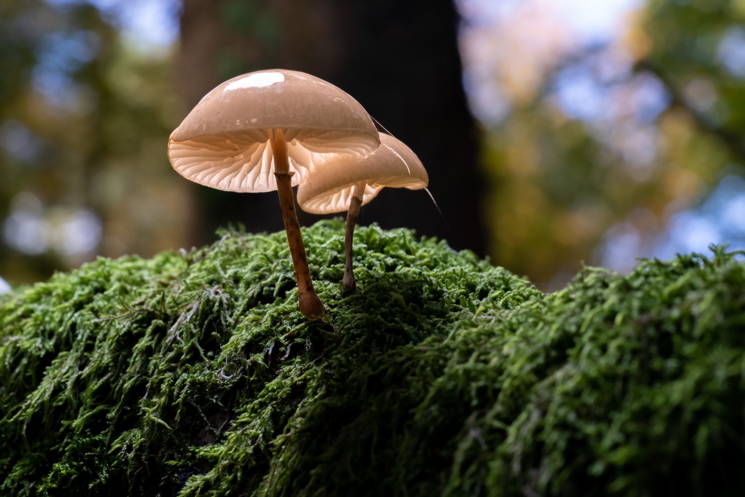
[request] What's the biggest dimension of the mushroom at pixel <271, 145>? Roughly is fine.
[reply] 6cm
[request] Say the depth of the mushroom at pixel <271, 145>. Roughly is fine.
[reply] 16cm
